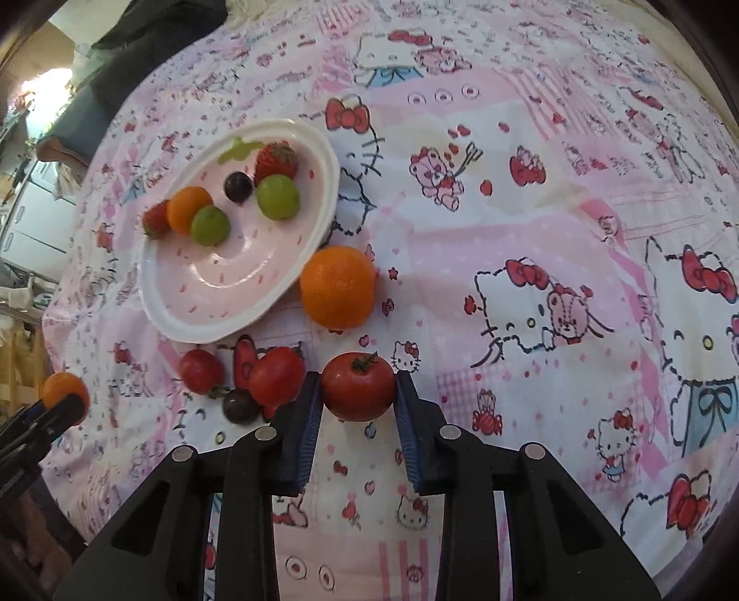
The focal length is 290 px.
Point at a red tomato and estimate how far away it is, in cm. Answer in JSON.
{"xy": [358, 383], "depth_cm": 10.3}
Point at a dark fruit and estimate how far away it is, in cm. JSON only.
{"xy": [237, 186], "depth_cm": 21.0}
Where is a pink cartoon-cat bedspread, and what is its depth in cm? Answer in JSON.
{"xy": [537, 195], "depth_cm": 14.0}
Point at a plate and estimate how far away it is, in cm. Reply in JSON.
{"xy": [198, 293], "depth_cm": 20.6}
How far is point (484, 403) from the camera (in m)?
0.119
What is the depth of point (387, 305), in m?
0.154
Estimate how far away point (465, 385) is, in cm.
12.5
